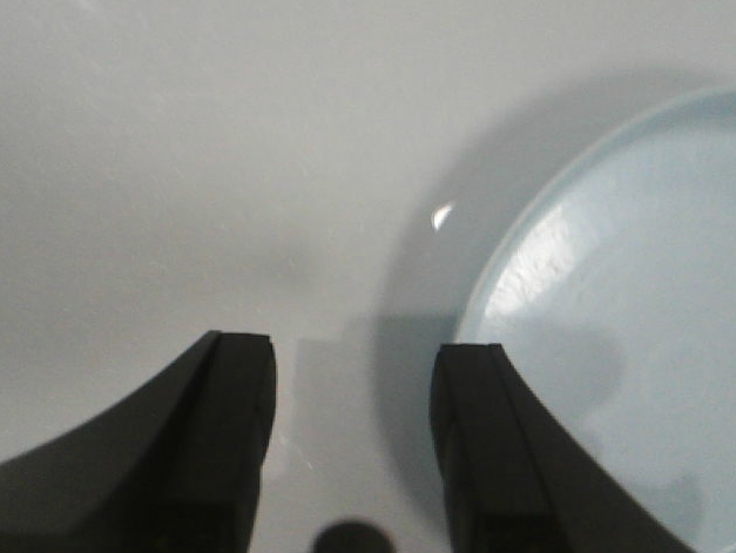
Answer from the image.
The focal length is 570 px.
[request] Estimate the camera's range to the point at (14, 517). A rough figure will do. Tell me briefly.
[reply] The depth of the point at (14, 517) is 6 cm.
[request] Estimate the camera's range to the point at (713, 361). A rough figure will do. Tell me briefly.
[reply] The depth of the point at (713, 361) is 20 cm.
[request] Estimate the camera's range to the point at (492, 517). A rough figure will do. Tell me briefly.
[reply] The depth of the point at (492, 517) is 7 cm.
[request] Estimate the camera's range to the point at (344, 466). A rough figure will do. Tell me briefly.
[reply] The depth of the point at (344, 466) is 18 cm.
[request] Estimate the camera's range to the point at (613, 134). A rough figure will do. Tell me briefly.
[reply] The depth of the point at (613, 134) is 17 cm.
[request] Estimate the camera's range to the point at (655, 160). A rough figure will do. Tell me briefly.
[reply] The depth of the point at (655, 160) is 18 cm.
